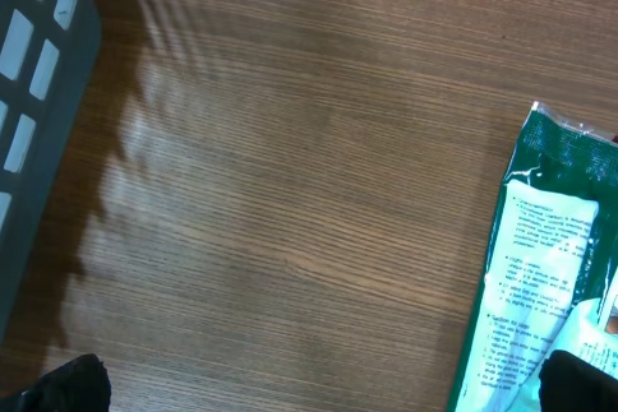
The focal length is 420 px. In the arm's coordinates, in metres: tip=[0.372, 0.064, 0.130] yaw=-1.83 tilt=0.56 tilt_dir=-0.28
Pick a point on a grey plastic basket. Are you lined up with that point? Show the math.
Grey plastic basket: pixel (5, 50)
Spot straight below the gripper: (319, 314)
Error right in the picture ≈ -0.127 m
Error up in the picture ≈ 0.110 m
Picture right, in the arm's axes = (cos(yaw), sin(yaw)) = (cos(-1.83), sin(-1.83)) = (-0.256, -0.967)
Picture up, in the arm's axes = (-sin(yaw), cos(yaw)) = (0.967, -0.256)
Move = error right × picture right + error up × picture up = -0.127 × (-0.256, -0.967) + 0.110 × (0.967, -0.256) = (0.139, 0.095) m
Goal = tip + move = (0.372, 0.064) + (0.139, 0.095) = (0.511, 0.159) m
Distance to move = √(0.139² + 0.095²) = 0.168 m
Lined up (within 0.02 m)? 0.168 ≥ 0.02, so no
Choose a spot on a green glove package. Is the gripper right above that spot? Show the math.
Green glove package: pixel (609, 236)
Spot straight below the gripper: (319, 314)
Error right in the picture ≈ 0.164 m
Error up in the picture ≈ 0.046 m
Picture right, in the arm's axes = (cos(yaw), sin(yaw)) = (cos(-1.83), sin(-1.83)) = (-0.256, -0.967)
Picture up, in the arm's axes = (-sin(yaw), cos(yaw)) = (0.967, -0.256)
Move = error right × picture right + error up × picture up = 0.164 × (-0.256, -0.967) + 0.046 × (0.967, -0.256) = (0.002, -0.170) m
Goal = tip + move = (0.372, 0.064) + (0.002, -0.170) = (0.374, -0.106) m
Distance to move = √(0.002² + (-0.170)²) = 0.170 m
Lined up (within 0.02 m)? 0.170 ≥ 0.02, so no
